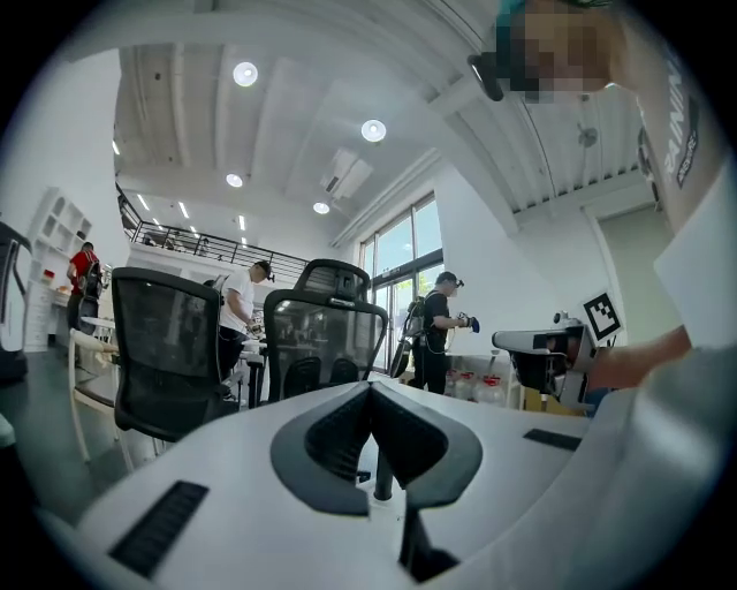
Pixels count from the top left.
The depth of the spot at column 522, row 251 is 1.89 m.
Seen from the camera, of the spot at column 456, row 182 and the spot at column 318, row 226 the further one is the spot at column 318, row 226.
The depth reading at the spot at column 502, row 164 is 1.29 m.
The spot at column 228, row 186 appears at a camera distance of 4.44 m.
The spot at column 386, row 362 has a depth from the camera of 4.34 m.
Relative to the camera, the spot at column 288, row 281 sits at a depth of 5.72 m.
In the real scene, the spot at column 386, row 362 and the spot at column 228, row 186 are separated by 7.63 m, point to point.
